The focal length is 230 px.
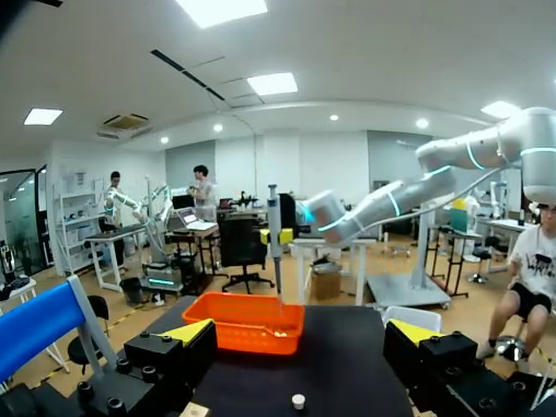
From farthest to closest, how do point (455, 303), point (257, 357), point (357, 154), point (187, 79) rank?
point (357, 154)
point (187, 79)
point (455, 303)
point (257, 357)

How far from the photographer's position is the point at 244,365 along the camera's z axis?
1.402 feet

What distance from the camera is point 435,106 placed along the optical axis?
10.081 ft

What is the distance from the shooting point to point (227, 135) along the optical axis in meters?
5.342

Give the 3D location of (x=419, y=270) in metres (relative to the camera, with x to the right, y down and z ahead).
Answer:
(1.477, 0.622, 2.038)

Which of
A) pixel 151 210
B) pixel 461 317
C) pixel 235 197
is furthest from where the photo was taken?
pixel 235 197

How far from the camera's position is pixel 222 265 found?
2.392 meters

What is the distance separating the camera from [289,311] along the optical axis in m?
0.580

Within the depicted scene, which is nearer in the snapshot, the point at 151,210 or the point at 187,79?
the point at 187,79

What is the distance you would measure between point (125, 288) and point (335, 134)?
5.023 metres

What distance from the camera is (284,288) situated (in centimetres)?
260.0

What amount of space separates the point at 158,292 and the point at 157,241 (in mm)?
657

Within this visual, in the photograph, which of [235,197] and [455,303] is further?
[235,197]

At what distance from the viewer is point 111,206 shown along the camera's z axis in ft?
7.537

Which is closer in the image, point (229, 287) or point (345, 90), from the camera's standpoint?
point (229, 287)

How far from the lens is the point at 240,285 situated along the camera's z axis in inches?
104.72

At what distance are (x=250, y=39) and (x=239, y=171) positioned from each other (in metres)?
3.896

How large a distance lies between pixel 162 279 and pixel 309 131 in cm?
435.7

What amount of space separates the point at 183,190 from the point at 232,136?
6.484 feet

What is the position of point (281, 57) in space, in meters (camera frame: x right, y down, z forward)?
(0.002, -1.708, 2.214)

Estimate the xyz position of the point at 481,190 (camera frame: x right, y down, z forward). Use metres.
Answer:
(4.699, -0.601, 3.907)

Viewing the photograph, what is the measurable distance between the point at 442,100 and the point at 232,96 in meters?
3.312

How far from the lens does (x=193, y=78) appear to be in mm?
2457
